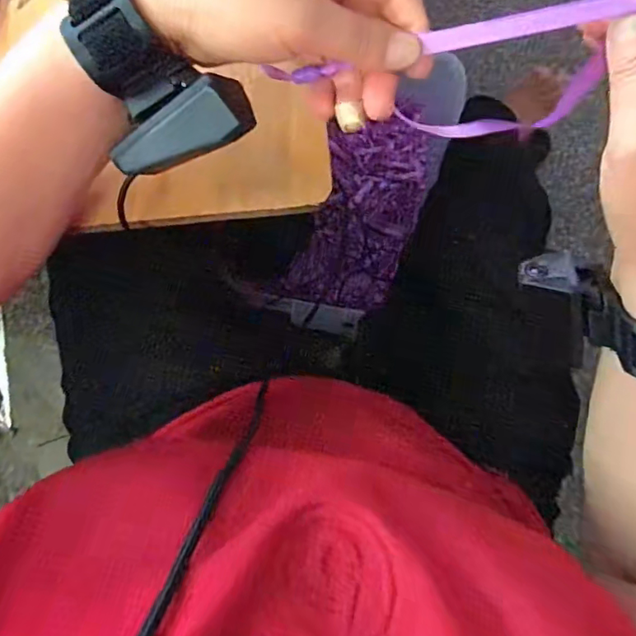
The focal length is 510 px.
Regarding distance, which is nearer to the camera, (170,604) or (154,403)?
(170,604)

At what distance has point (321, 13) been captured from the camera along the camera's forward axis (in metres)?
0.19

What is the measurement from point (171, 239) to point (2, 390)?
0.59 metres

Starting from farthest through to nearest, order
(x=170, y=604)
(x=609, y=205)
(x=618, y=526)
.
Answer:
(x=618, y=526), (x=609, y=205), (x=170, y=604)

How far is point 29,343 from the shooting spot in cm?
99.5

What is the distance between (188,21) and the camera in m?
0.19

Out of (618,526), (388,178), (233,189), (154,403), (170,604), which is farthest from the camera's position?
(388,178)

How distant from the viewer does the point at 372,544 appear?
0.810ft

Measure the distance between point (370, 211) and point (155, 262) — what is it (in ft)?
1.16

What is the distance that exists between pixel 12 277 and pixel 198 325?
0.48 m

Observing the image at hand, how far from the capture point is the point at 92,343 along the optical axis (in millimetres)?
636

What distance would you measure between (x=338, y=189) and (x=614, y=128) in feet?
2.12

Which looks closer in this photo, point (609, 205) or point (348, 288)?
point (609, 205)

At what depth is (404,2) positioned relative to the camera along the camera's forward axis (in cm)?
21.0

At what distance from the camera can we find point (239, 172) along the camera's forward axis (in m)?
0.30

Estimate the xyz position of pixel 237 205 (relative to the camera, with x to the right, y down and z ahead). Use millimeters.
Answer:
(-51, -71, 302)

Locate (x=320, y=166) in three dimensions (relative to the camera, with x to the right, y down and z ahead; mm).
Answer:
(0, -96, 302)

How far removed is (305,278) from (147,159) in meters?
0.63

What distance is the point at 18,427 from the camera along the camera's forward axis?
99.7 centimetres

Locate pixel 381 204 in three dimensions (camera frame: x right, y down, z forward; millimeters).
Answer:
(100, -196, 833)

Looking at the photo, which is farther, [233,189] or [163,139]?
[233,189]

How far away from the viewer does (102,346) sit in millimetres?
649

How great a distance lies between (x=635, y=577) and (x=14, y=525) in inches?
13.20
